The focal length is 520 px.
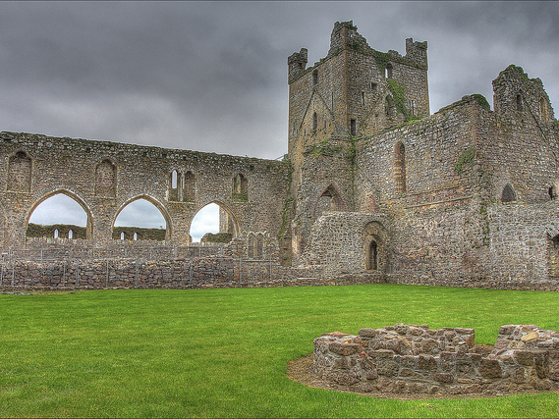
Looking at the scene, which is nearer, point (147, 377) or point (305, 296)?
point (147, 377)

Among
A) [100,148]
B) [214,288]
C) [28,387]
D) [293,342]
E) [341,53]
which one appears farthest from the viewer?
[341,53]

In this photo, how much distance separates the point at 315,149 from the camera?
25.4m

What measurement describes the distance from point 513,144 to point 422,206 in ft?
13.4

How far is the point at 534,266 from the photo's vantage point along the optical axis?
1648 cm

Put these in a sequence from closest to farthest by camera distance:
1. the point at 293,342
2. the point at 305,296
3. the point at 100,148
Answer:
the point at 293,342 < the point at 305,296 < the point at 100,148

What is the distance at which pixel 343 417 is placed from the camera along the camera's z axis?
4445 mm

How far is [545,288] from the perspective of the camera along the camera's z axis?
15703 mm

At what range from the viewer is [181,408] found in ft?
14.8

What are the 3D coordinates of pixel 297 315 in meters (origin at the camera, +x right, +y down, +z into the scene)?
(0.35, 2.10, 10.18)

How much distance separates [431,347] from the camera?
247 inches

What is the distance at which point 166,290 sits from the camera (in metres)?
15.8

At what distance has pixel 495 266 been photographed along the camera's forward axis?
1774cm

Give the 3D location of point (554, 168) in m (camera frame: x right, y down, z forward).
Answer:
(11.10, -1.67, 20.89)

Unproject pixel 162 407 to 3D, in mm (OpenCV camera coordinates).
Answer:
(-1028, 1744, 4524)

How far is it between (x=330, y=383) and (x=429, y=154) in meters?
16.5

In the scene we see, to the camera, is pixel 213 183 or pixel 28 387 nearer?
pixel 28 387

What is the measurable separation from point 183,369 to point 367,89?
27265mm

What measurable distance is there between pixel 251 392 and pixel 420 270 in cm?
1678

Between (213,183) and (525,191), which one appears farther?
(213,183)

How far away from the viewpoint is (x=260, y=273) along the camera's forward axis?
19.1 metres

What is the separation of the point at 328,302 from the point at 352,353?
6807 millimetres

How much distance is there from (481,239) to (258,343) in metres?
13.3
